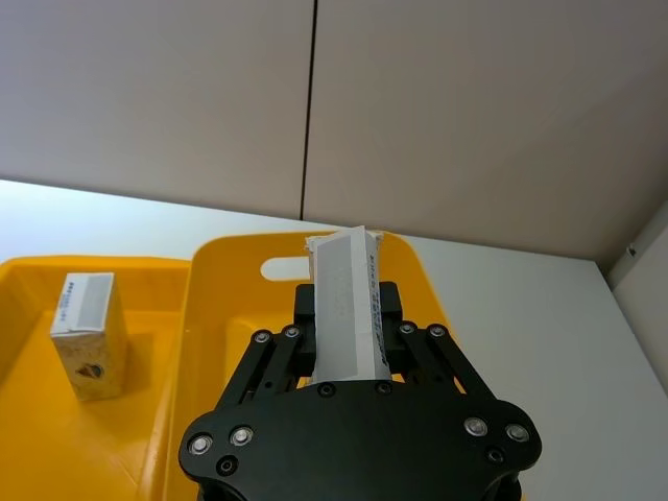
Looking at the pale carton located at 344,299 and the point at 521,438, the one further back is the pale carton located at 344,299.
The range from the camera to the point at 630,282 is 21 in.
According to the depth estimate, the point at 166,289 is 16 in from the camera.
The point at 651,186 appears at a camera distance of 20 in.
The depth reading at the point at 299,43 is 16 in.
